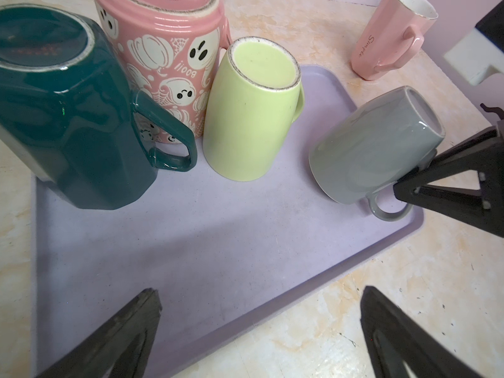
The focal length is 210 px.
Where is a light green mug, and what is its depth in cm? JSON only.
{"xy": [257, 95], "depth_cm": 14.7}
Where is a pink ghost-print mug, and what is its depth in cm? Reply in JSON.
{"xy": [167, 37], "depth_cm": 13.4}
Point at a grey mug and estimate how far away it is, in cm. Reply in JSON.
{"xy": [385, 140], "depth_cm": 17.6}
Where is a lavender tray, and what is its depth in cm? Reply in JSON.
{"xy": [234, 247], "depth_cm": 19.2}
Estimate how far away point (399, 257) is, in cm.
24.3
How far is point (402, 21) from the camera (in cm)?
30.6
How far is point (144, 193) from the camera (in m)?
0.19
